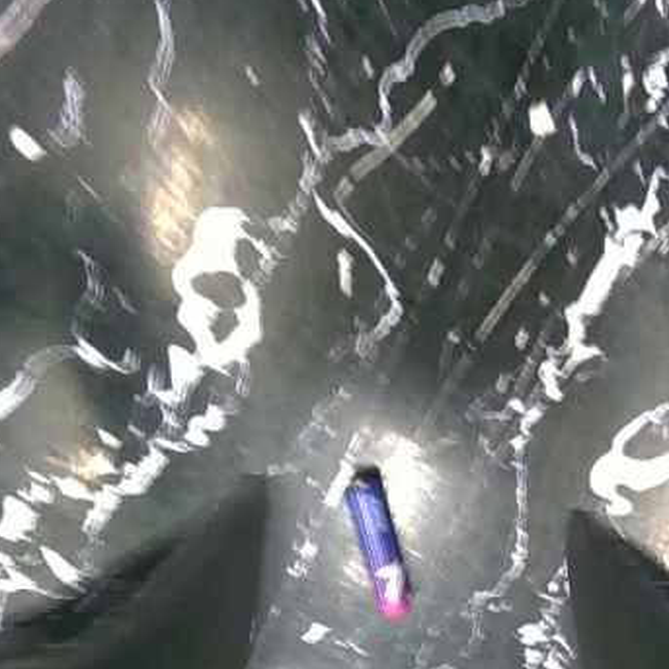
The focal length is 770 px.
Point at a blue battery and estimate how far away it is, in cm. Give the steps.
Location: (375, 543)
Edges: (358, 469), (399, 615)
Apparent size = √((399 − 358)² + (615 − 469)²) = 152 px
Actual size ≈ 4.7 cm
Depth = focal length × actual size / apparent size = 770 × 4.7 / 152 = 23.8 cm
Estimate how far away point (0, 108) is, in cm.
20.0
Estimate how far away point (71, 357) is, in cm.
22.0
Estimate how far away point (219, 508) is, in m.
0.233
